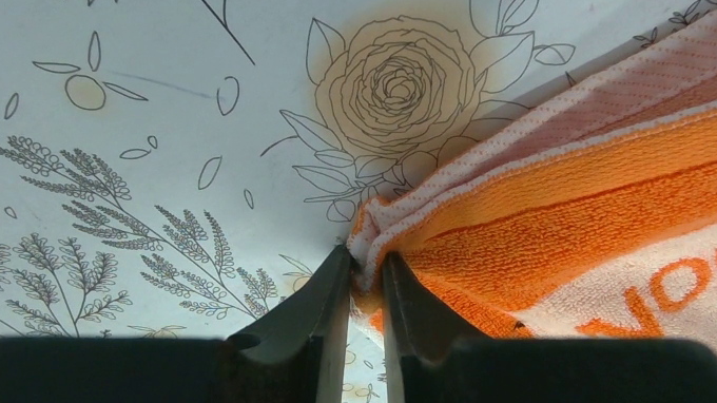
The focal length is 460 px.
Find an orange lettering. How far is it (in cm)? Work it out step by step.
Location: (698, 265)
Edge pixels: (655, 298), (708, 266)
Apparent size = sqrt((708 - 655)^2 + (298 - 266)^2) = 62 px
Actual size ≈ 2.0 cm
Depth = focal length * actual size / apparent size = 460 * 2.0 / 62 = 14.8 cm
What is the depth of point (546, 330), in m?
0.160
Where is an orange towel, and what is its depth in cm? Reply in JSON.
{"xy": [633, 231], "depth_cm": 13.3}
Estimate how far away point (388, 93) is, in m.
0.117
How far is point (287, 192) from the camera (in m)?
0.133
